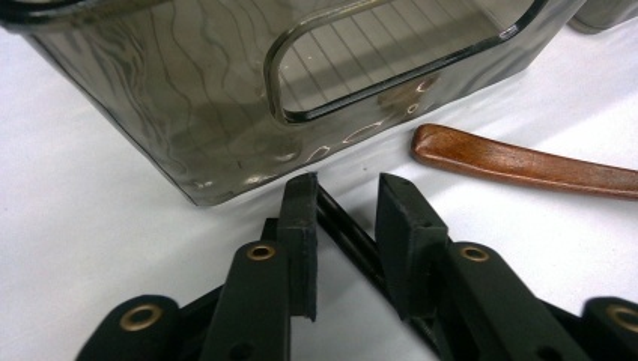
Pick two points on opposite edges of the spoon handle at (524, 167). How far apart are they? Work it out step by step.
Physical span ≈ 1.3 cm
Edges: (521, 183), (529, 149)
Span in the image = √((529 − 521)² + (183 − 149)²) = 35 px
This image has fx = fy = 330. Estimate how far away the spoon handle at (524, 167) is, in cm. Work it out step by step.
Distance from the camera = focal length × physical span / span in the image = 330 × 1.3 / 35 = 12.3 cm
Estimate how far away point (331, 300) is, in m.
0.105
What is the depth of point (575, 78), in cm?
13.9
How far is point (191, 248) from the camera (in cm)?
11.1
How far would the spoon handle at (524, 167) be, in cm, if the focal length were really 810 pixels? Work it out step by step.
Distance from the camera = focal length × physical span / span in the image = 810 × 1.3 / 35 = 30.1 cm
